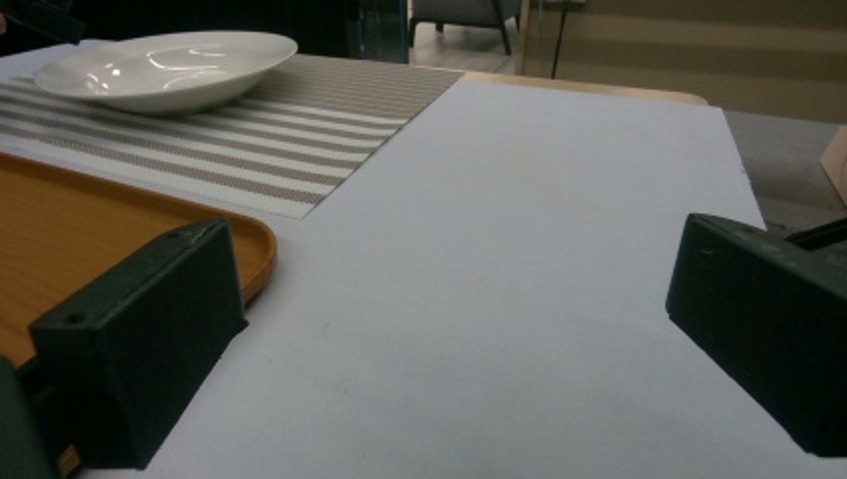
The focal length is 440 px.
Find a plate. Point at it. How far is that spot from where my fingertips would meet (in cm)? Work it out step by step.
Where the fingertips would meet: at (457, 264), depth ~ 11.2 cm
Plate: at (164, 66), depth ~ 44.3 cm
Ahead = object depth - fingertip depth = 44.3 - 11.2 = 33.1 cm
Right of the fingertips ~ -27.4 cm
Down from the fingertips ~ -18.4 cm
Distance = sqrt(ahead**2 + right**2 + down**2) = sqrt(33.1**2 + (-27.4)**2 + (-18.4)**2) = 46.7 cm
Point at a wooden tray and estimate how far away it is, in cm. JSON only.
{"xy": [60, 230], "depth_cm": 23.0}
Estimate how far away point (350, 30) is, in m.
1.529
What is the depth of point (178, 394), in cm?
6.9
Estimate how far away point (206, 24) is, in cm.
115.3
